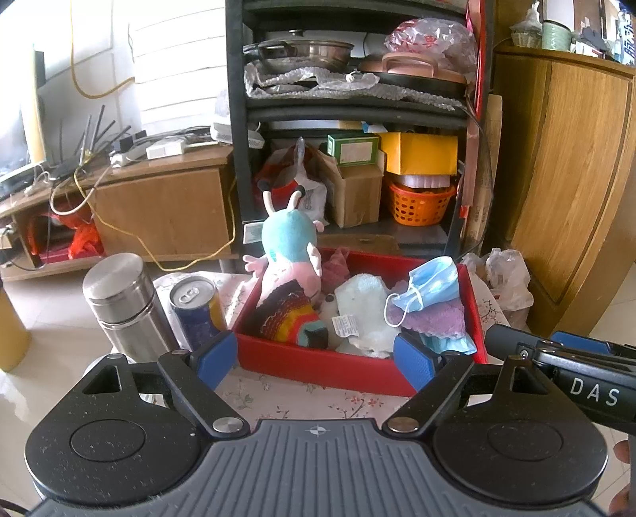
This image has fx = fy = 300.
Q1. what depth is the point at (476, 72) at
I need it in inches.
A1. 19.4in

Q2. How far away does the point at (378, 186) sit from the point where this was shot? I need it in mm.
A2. 788mm

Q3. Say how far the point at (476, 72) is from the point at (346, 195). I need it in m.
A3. 0.467m

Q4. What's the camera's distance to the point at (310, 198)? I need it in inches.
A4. 30.3in

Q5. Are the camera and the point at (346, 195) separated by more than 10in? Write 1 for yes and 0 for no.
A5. 1

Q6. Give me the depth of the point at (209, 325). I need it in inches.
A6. 11.5in

